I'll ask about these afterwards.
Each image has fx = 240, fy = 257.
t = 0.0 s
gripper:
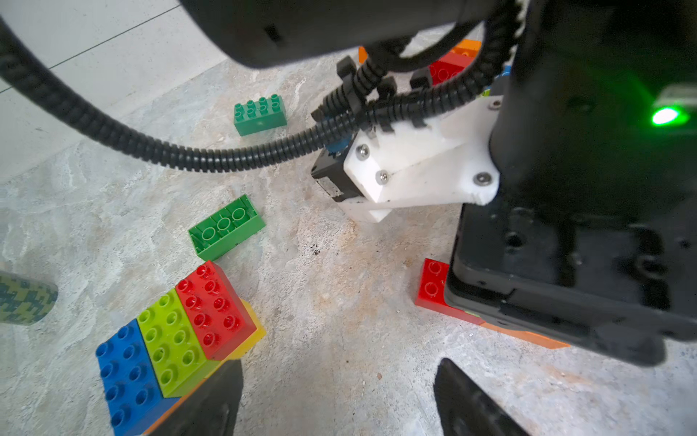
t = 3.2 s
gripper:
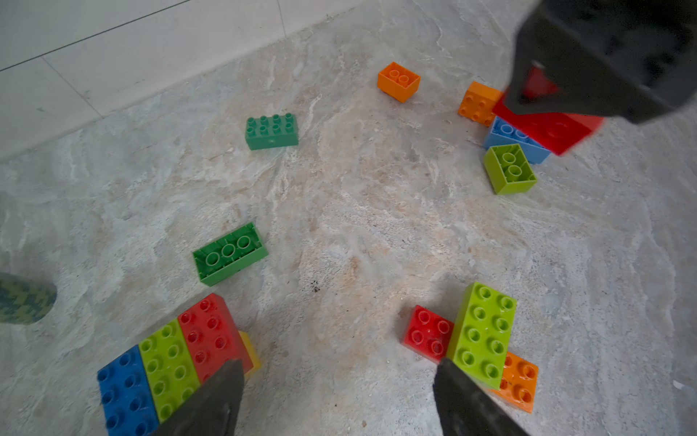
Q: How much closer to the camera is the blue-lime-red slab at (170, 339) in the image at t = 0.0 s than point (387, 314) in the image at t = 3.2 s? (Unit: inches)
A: 2.1 inches.
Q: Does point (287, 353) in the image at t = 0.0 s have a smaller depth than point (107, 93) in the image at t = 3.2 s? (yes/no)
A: Yes.
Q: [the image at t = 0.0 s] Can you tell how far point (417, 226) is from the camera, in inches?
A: 8.8 inches.
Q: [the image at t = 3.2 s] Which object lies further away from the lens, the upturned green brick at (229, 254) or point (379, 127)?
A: Point (379, 127).
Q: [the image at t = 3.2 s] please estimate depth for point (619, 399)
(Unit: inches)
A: 7.2 inches.
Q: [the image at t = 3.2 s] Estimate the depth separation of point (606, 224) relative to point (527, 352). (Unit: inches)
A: 1.6 inches.
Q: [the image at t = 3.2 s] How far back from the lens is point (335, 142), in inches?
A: 12.2 inches.
